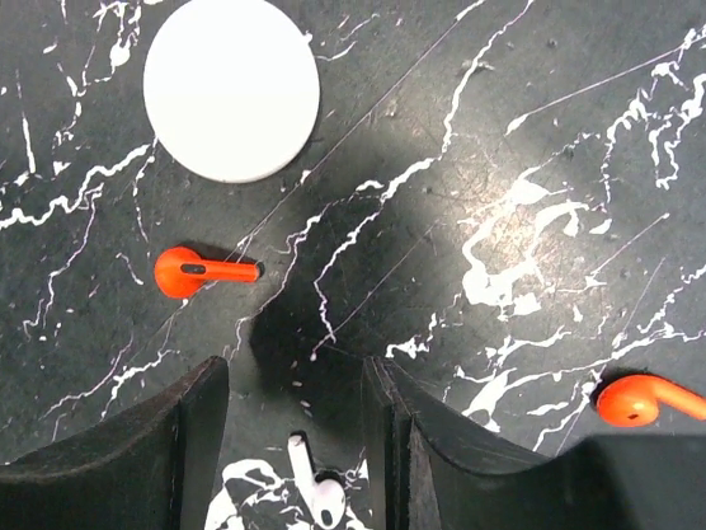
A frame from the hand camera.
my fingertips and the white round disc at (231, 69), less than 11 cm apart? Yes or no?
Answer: Yes.
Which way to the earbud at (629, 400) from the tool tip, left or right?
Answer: Right, no doubt.
